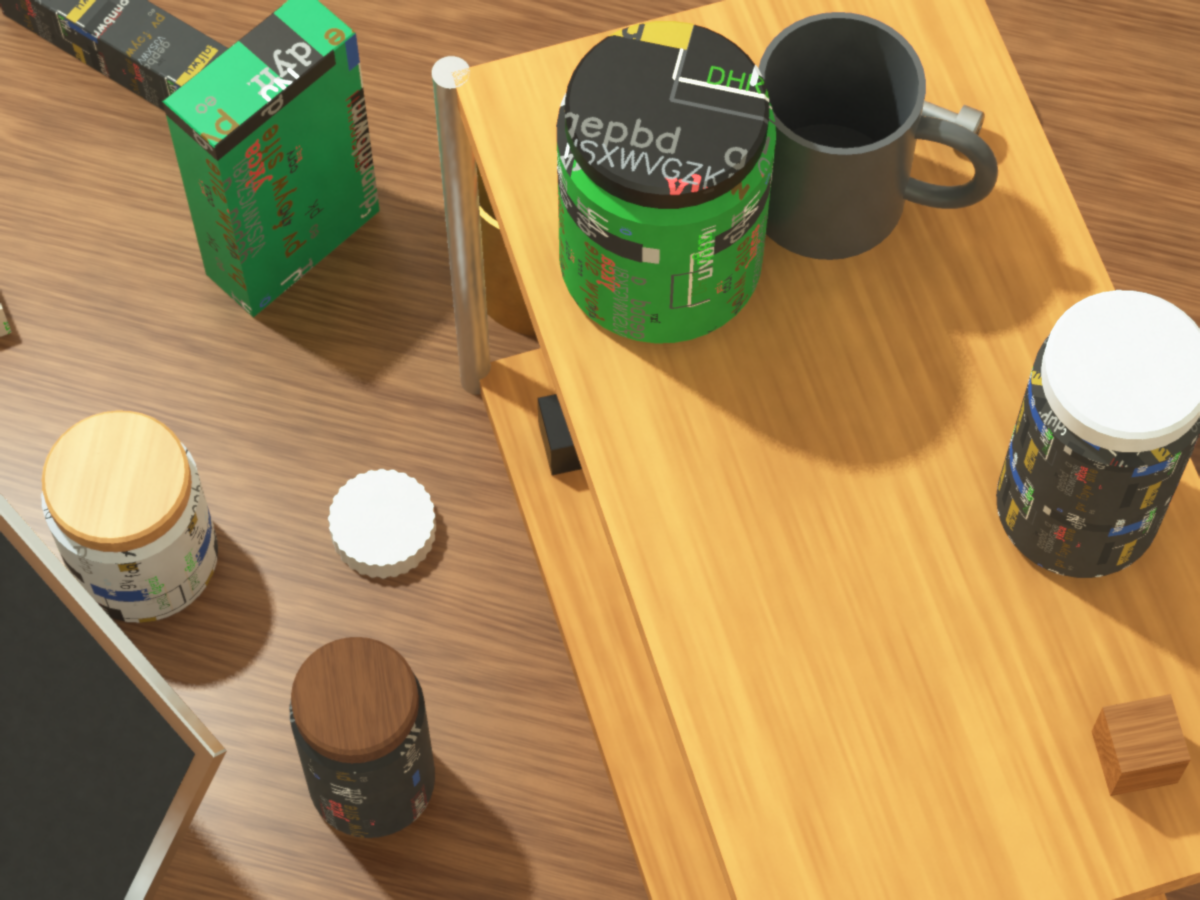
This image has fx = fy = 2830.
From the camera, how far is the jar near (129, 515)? About 1.39 metres
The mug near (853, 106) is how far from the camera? About 1.24 metres
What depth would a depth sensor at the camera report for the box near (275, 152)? About 1.45 metres
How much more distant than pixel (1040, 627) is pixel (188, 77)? About 0.42 metres
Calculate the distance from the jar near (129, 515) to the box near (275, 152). About 0.20 metres
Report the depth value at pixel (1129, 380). About 1.06 metres
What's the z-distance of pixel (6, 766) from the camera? About 1.34 metres
